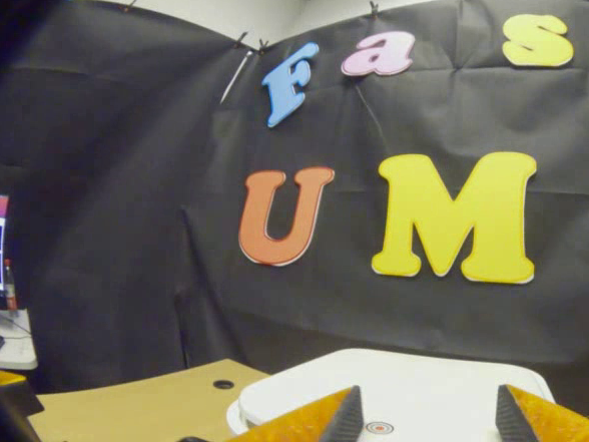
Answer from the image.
The estimated depth of the point at column 211, row 320 from the camera is 105.0 centimeters.
Looking through the camera, the point at column 231, row 331 is about 97.3 centimeters away.
When the point at column 192, row 242 and the point at column 559, row 158 are compared by distance to the camera, the closer is the point at column 559, row 158.
Checking the point at column 321, row 147 against the point at column 539, row 256, the farther from the camera turns out to be the point at column 321, row 147.
The point at column 286, row 294 has a depth from the camera of 83.9 centimeters.
